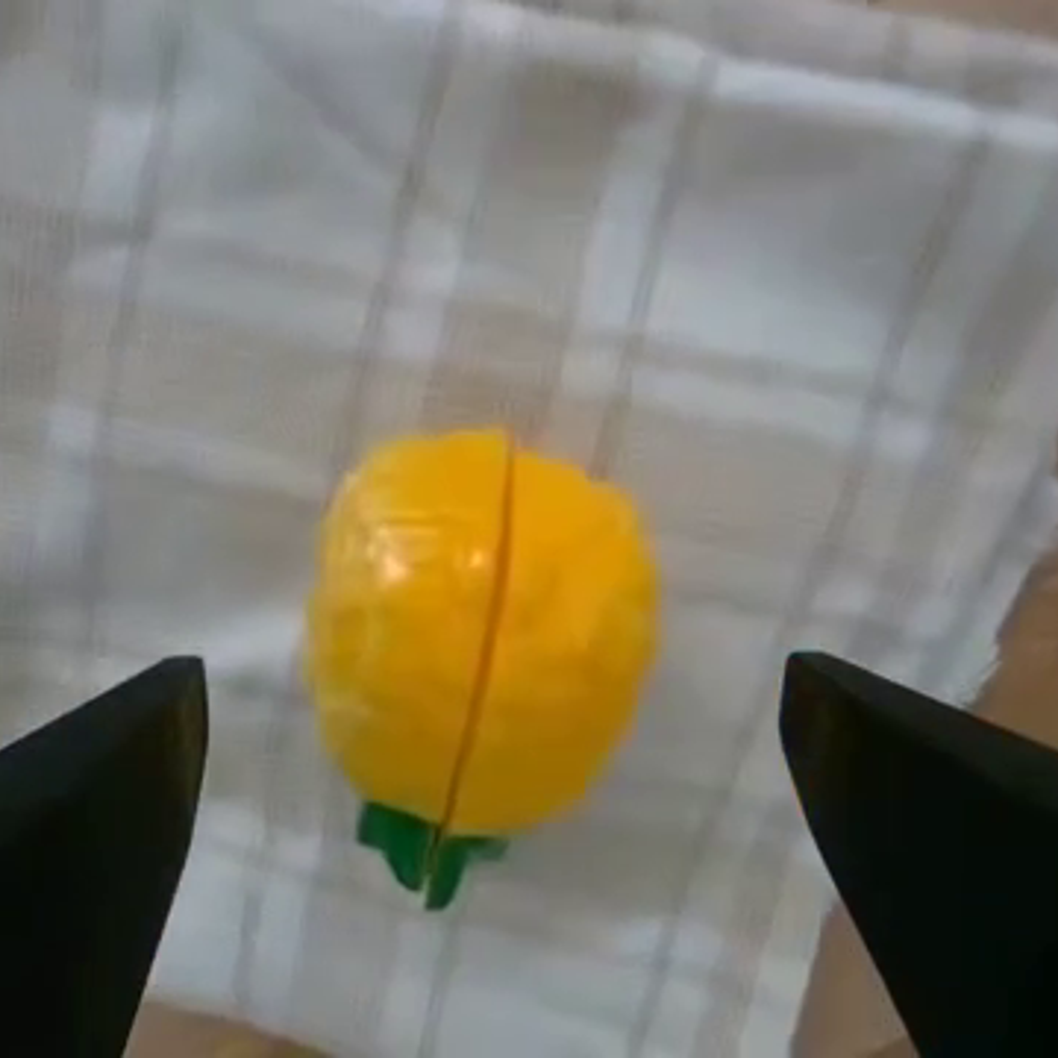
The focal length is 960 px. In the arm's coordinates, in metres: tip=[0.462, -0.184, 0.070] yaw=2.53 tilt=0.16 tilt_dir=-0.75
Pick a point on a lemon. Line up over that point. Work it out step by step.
Lemon: pixel (486, 598)
Where the gripper would land: (510, 681)
Error right in the picture ≈ -0.003 m
Error up in the picture ≈ 0.010 m
Picture right, in the arm's axes = (cos(yaw), sin(yaw)) = (cos(2.53), sin(2.53)) = (-0.819, 0.574)
Picture up, in the arm's axes = (-sin(yaw), cos(yaw)) = (-0.574, -0.819)
Move = error right * picture right + error up * picture up = -0.003 * (-0.819, 0.574) + 0.010 * (-0.574, -0.819) = (-0.003, -0.010) m
New position = tip + move = (0.462, -0.184) + (-0.003, -0.010) = (0.459, -0.194) m
Distance to move = sqrt((-0.003)^2 + (-0.010)^2) = 0.010 m
Lined up before moving (within 0.02 m)? 0.010 < 0.02, so yes
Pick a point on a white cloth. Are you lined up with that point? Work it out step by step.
White cloth: pixel (16, 274)
Where the gripper would land: (510, 681)
Error right in the picture ≈ -0.081 m
Error up in the picture ≈ 0.042 m
Picture right, in the arm's axes = (cos(yaw), sin(yaw)) = (cos(2.53), sin(2.53)) = (-0.819, 0.574)
Picture up, in the arm's axes = (-sin(yaw), cos(yaw)) = (-0.574, -0.819)
Move = error right * picture right + error up * picture up = -0.081 * (-0.819, 0.574) + 0.042 * (-0.574, -0.819) = (0.042, -0.081) m
New position = tip + move = (0.462, -0.184) + (0.042, -0.081) = (0.504, -0.265) m
Distance to move = sqrt(0.042^2 + (-0.081)^2) = 0.091 m
Lined up (within 0.02 m)? 0.091 >= 0.02, so no
